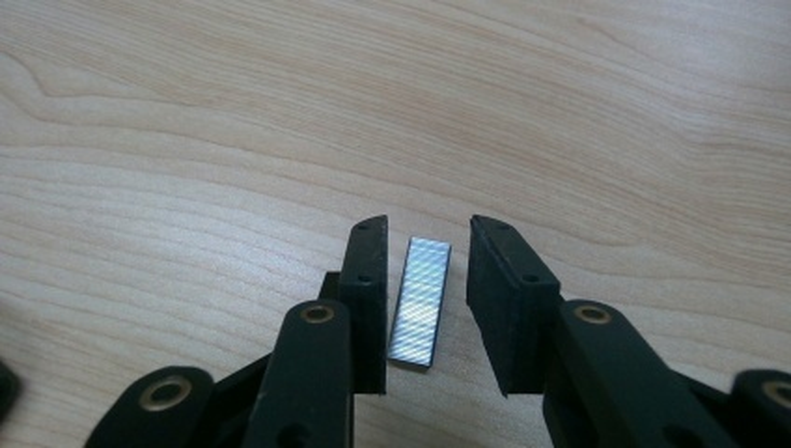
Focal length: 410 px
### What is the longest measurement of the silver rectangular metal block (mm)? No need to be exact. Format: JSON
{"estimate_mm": 36}

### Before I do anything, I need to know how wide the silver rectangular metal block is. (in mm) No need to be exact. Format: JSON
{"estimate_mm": 12}

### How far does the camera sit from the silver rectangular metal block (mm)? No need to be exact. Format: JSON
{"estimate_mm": 112}

